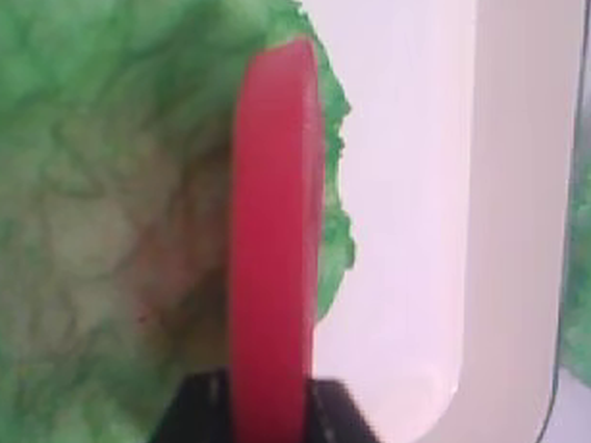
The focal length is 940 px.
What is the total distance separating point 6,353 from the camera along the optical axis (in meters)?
0.148

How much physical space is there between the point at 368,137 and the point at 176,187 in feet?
0.253

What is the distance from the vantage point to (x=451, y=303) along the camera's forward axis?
0.874ft

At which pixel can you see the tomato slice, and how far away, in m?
(280, 224), 0.101 m

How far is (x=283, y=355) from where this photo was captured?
10.1cm

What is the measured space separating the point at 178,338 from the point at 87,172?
0.037m

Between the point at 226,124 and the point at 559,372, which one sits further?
the point at 559,372

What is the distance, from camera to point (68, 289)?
15.1 centimetres

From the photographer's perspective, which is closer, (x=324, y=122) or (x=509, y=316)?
(x=324, y=122)

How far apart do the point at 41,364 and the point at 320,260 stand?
0.057 meters

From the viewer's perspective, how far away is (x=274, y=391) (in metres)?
0.101

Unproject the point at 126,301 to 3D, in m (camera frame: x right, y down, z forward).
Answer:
(-0.029, 0.014, 0.159)

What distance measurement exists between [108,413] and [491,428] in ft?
0.462

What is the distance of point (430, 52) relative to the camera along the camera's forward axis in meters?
0.229

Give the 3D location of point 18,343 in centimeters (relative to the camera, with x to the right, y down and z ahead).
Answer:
(-4.4, 1.9, 14.9)

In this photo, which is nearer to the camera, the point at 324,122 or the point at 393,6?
the point at 324,122

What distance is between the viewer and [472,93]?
0.244 m

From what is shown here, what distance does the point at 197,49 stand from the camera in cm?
15.4
